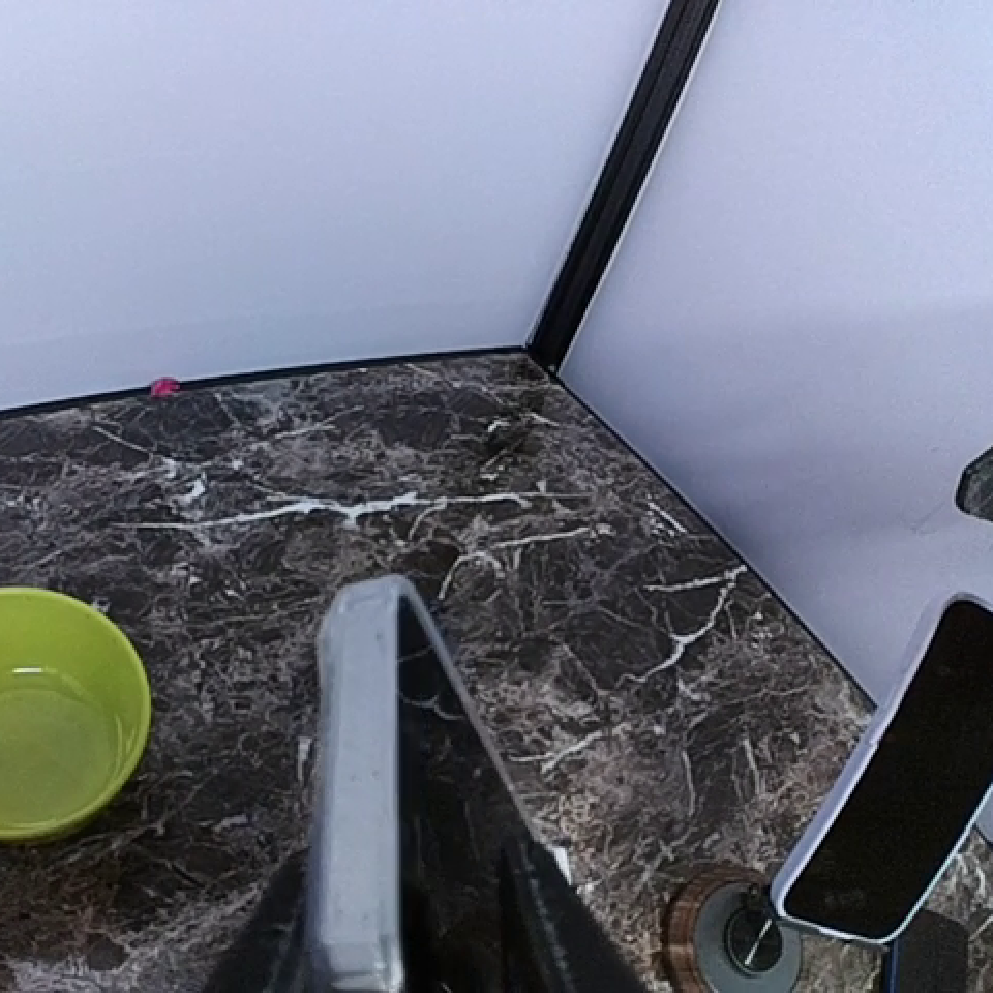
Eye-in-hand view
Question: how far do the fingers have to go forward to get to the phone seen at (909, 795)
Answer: 8.9 cm

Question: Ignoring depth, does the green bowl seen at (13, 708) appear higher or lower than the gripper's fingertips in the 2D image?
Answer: higher

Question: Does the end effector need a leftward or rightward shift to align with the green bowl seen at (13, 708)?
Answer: left

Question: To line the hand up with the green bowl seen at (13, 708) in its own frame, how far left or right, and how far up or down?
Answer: left: 17.5 cm, then down: 10.8 cm

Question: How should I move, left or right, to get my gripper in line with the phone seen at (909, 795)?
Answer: right

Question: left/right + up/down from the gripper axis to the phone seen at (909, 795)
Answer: right: 19.9 cm, then down: 10.9 cm

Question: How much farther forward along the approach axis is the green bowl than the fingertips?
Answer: 14.8 cm

